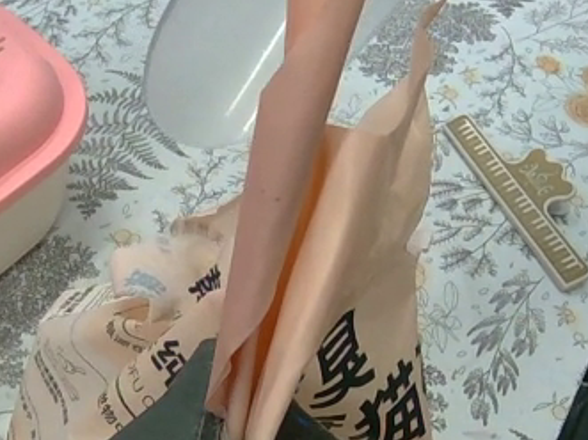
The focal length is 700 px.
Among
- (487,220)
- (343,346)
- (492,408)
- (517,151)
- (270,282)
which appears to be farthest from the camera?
(517,151)

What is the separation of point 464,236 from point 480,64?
180mm

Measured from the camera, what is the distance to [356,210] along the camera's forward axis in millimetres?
95

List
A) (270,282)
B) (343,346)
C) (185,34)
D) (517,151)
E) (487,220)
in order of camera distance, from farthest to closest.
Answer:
(517,151)
(487,220)
(185,34)
(343,346)
(270,282)

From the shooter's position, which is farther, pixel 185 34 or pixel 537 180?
pixel 537 180

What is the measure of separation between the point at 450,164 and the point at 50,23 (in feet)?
1.083

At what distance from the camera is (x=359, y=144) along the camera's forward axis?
96mm

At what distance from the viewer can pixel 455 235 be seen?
0.447 meters

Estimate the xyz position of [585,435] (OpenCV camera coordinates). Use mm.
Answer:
(153, 114, 368)

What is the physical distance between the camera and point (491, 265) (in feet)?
1.426

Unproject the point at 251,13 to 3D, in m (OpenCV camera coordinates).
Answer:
(-0.013, -0.062, 0.214)

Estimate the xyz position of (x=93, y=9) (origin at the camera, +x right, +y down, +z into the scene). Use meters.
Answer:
(-0.165, -0.172, 0.572)

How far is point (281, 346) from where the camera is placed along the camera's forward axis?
0.095 m

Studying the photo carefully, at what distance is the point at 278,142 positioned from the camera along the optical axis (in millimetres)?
91

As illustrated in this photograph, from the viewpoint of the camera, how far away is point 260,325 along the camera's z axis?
0.098 m

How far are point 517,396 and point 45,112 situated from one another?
292mm

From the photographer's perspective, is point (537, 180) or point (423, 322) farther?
point (537, 180)

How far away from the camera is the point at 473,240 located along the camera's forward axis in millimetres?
447

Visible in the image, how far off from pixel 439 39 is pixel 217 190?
0.793 feet

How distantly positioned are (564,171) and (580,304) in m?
0.091

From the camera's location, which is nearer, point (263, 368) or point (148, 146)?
point (263, 368)

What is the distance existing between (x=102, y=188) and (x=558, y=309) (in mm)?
291

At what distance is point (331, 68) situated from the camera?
0.090 metres
